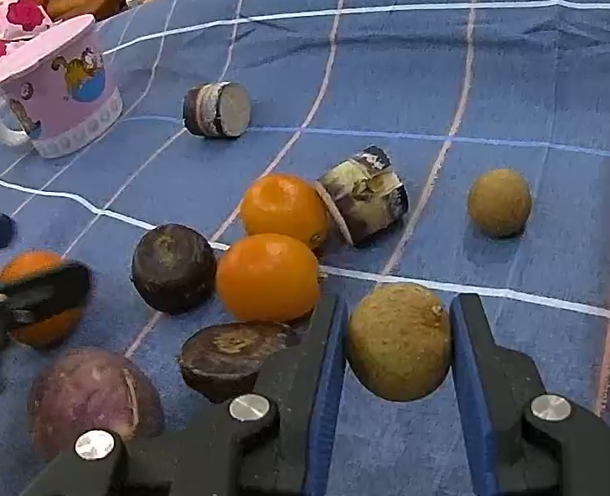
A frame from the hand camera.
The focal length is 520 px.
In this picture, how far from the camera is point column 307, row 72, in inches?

It's 12.6 in away.

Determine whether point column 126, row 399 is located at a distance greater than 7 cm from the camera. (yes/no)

Yes

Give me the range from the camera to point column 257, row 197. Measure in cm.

Its depth is about 22.0 cm.

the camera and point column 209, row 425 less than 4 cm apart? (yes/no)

No

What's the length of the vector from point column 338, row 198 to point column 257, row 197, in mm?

Roughly 38 mm.

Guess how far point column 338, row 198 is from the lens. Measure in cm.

I'd say 20.3 cm.

